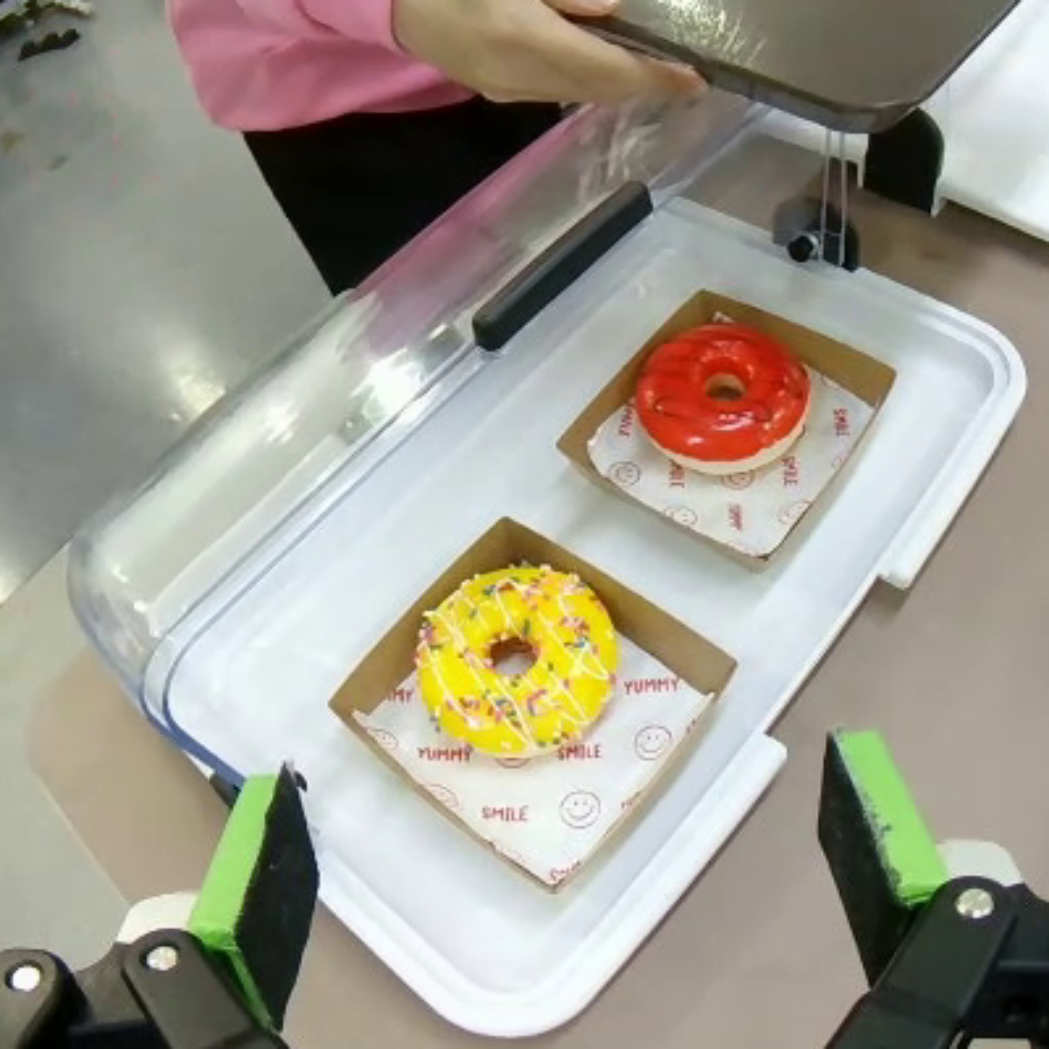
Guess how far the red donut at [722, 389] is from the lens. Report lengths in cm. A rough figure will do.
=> 50 cm
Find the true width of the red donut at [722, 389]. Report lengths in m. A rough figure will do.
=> 0.09 m
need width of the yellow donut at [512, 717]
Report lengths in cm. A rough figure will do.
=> 9 cm
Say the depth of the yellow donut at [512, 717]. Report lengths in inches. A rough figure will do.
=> 16 in
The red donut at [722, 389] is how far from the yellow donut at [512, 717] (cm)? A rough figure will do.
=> 21 cm
